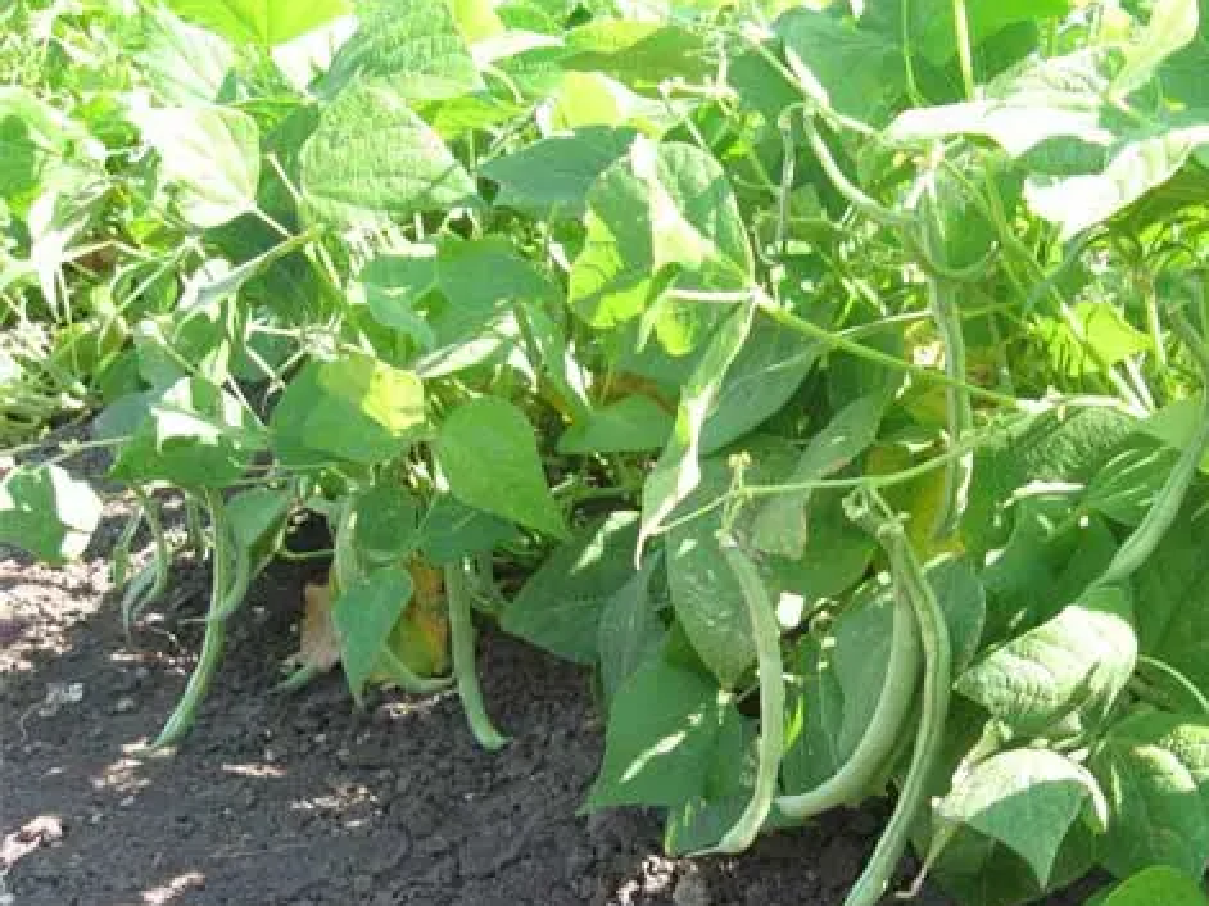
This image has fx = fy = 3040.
Prompt: Camera distance of the thin bean pod seen at 920,740? Tell me briefly.
Response: Estimated at 3.5 feet.

Prompt: What depth would a depth sensor at the camera report for the green leaf seen at 1069,139? Tell me briefly.
Response: About 3.1 feet from the camera.

Prompt: How far does the green leaf seen at 1069,139 sit from the thin bean pod seen at 920,740? Tell me briefly.
Response: Approximately 0.8 feet.

Prompt: Which is farther out, the spot at pixel 188,737 or the spot at pixel 391,91? Tell me briefly.
Response: The spot at pixel 188,737, it's more distant.

Prompt: Camera distance of the spot at pixel 571,624? Tell me briefly.
Response: The camera is 4.3 feet from the spot at pixel 571,624.

Prompt: Give the depth of the spot at pixel 206,458 relative to the camera. Tell me briefly.
Response: Around 4.5 feet.

